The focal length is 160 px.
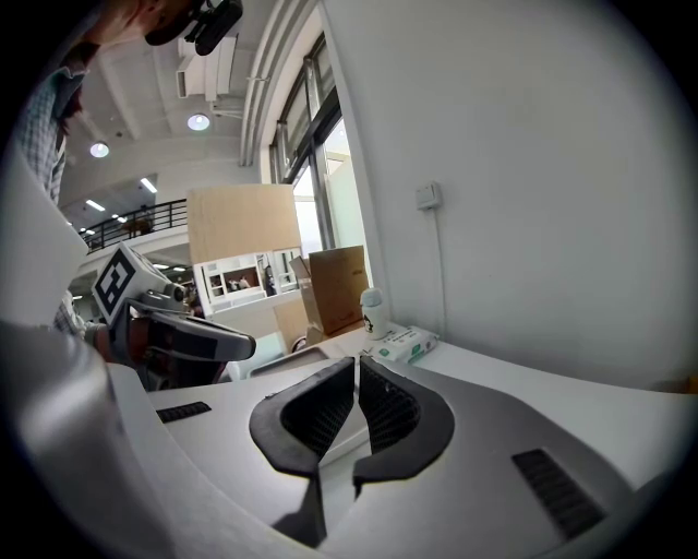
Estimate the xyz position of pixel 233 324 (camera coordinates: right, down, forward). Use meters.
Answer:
(-1.045, 0.396, 1.193)

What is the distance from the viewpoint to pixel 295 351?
138.2 cm

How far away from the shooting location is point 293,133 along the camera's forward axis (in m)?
2.233

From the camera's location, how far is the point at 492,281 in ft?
1.362

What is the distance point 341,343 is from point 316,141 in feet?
7.075

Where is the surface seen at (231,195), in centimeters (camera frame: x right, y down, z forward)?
(-108.5, -72.0, 114.7)

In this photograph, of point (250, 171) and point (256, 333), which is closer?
point (256, 333)

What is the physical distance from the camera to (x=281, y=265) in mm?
3682

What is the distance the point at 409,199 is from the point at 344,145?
170.7 cm

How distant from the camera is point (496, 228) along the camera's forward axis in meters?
0.376

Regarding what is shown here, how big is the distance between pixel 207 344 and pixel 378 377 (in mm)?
145

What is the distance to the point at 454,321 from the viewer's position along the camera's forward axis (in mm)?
545

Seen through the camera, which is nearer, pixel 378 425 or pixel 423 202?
pixel 378 425

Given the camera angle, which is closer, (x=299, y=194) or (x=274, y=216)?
(x=274, y=216)

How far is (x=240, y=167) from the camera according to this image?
3.855 metres

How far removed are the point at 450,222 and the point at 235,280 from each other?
3.522 metres

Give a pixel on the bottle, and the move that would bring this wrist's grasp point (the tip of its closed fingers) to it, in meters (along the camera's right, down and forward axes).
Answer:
[373, 308], offset (0.068, 0.052, 0.466)

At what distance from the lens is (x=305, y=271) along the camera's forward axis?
79.2 centimetres
